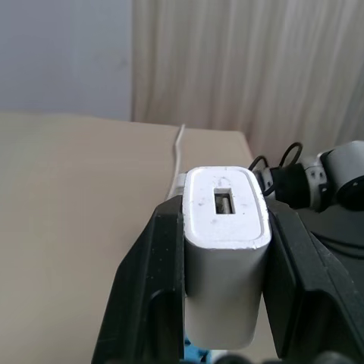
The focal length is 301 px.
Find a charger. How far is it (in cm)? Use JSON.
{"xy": [225, 249], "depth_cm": 6.9}
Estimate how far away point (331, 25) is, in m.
1.420
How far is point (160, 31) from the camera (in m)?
1.341
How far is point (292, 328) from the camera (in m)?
0.064
